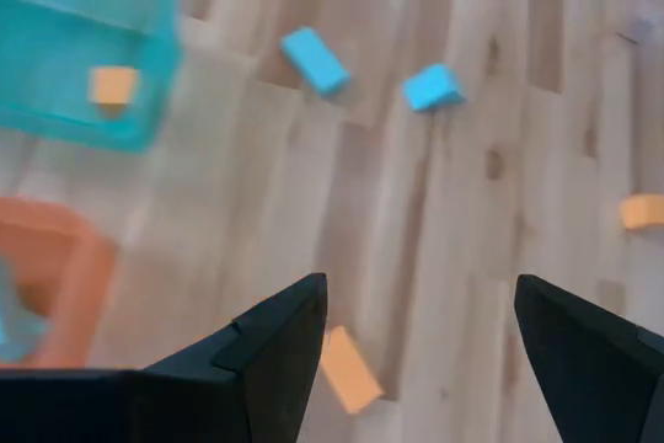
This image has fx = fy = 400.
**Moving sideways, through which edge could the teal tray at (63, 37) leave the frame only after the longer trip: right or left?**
Right

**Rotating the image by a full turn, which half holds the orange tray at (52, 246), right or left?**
Left

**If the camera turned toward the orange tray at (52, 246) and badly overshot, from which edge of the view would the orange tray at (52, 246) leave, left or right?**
Right

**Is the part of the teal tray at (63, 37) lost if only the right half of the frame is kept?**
Yes

